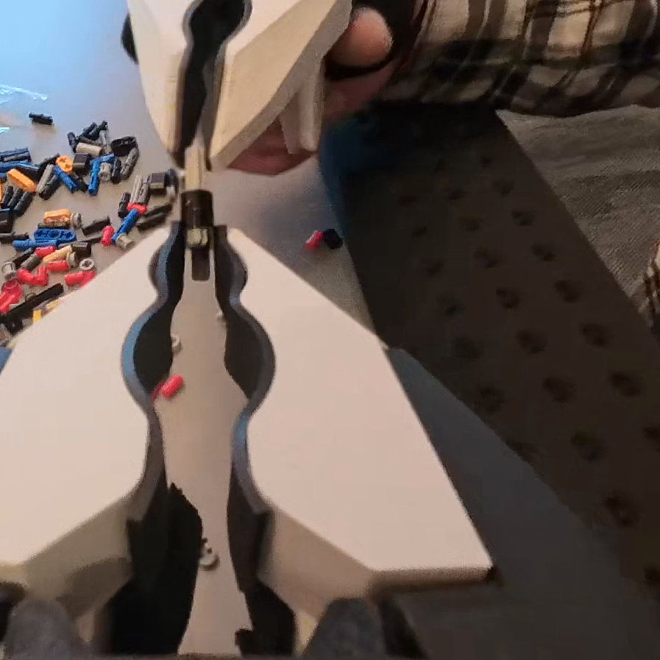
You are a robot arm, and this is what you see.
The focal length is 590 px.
The estimated depth of the spot at pixel [424, 321] from the camera is 25cm.
The range from the camera to the spot at pixel [515, 346] is 25cm.
The thin pale peg at [192, 176] is at a depth of 13cm.
By my estimate, the spot at pixel [123, 567] is 7cm from the camera.
Taking depth into account, the spot at pixel [424, 321] and the thin pale peg at [192, 176] are 14cm apart.
